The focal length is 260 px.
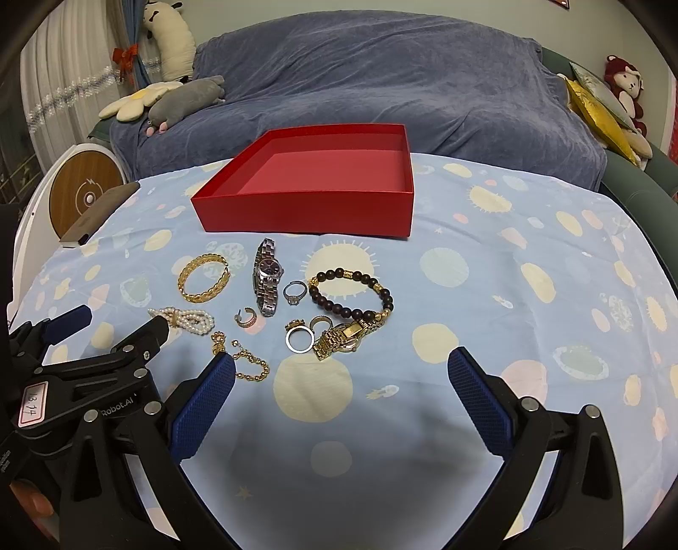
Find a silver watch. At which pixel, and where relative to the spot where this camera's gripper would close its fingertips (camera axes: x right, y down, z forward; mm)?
[266,281], offset (-63, -31, 89)

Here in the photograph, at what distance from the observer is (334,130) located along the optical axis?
39.3 cm

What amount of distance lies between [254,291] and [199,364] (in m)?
0.078

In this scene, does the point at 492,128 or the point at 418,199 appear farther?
the point at 492,128

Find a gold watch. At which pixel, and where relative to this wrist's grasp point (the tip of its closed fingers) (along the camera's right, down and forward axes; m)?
[343, 338], offset (0.002, 0.007, 0.046)

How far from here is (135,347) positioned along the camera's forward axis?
100 mm

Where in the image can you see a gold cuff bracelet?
[203, 277]

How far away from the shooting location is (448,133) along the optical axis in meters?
0.691

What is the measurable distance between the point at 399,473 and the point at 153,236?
1.265 feet

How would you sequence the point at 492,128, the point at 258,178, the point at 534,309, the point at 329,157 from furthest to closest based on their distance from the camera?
the point at 492,128 → the point at 329,157 → the point at 258,178 → the point at 534,309

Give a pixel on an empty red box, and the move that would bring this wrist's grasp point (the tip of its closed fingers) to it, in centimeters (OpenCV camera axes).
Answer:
(305, 211), offset (-3.3, -9.7, 11.4)

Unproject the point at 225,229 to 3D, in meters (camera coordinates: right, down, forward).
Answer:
(-0.132, -0.053, 0.278)

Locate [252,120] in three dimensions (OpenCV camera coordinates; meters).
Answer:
(-0.310, -0.551, 0.777)

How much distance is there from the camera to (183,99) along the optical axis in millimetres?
851

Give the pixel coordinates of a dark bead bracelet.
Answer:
(351, 296)

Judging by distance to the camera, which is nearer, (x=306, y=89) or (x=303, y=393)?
(x=303, y=393)

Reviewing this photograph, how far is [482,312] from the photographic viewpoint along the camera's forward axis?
186 millimetres

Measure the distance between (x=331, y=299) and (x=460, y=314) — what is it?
10.5cm

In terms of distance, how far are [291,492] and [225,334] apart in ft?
0.421

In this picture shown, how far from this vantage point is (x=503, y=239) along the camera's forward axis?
242 millimetres

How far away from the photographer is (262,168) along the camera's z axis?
0.398 meters

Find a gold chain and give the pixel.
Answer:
(245, 363)

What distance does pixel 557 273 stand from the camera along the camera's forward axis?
204mm
